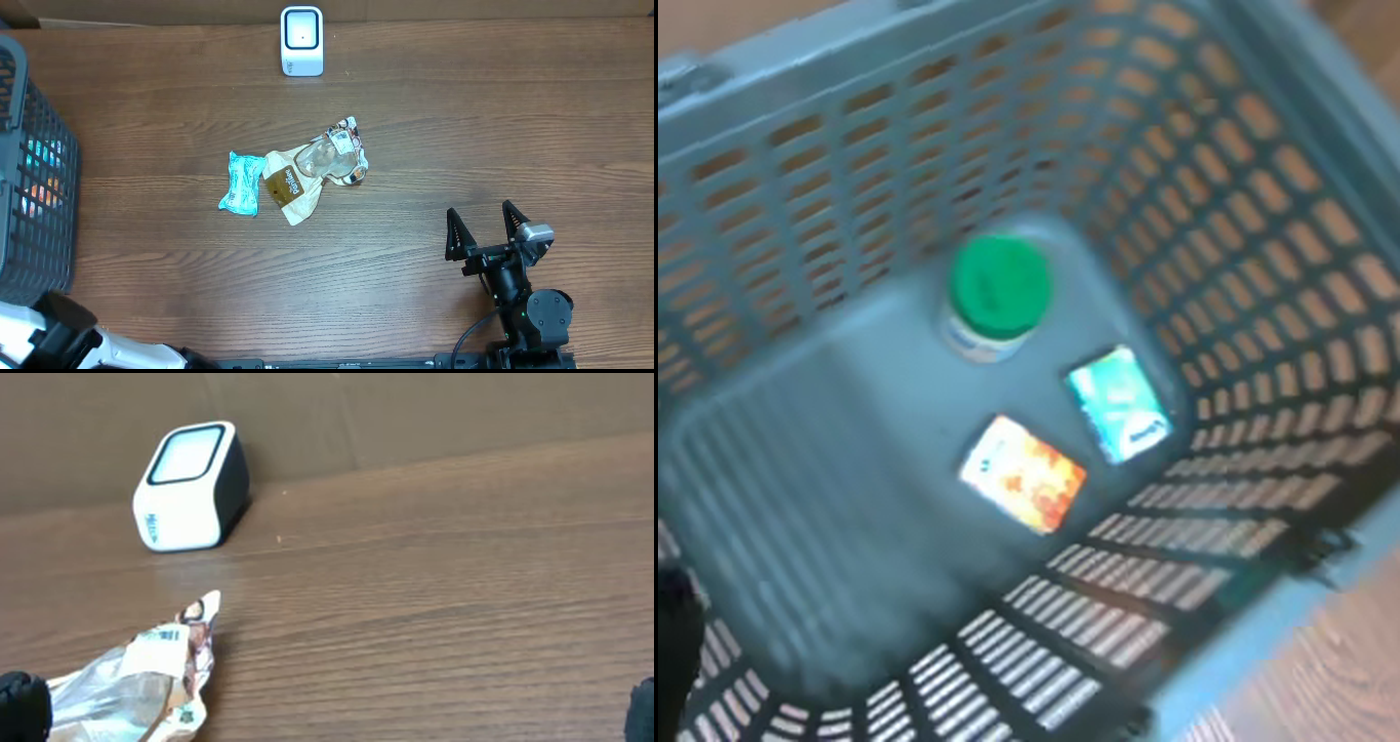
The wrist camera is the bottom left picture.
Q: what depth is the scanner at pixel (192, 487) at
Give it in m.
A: Around 0.559 meters.
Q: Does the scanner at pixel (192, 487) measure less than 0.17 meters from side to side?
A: yes
